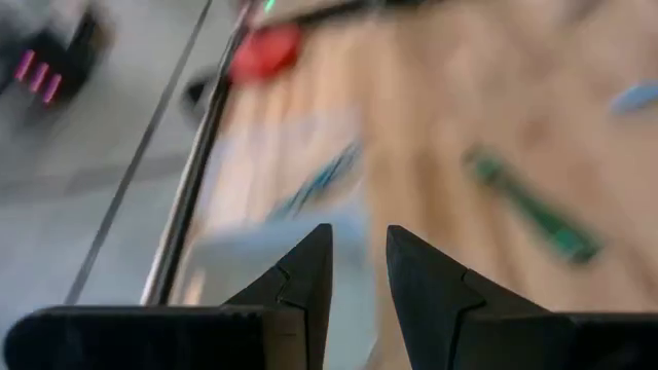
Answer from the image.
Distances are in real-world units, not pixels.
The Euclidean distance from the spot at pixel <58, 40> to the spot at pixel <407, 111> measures 406 cm.
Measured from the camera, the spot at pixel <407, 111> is 50 cm away.
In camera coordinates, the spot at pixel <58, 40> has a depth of 318 cm.
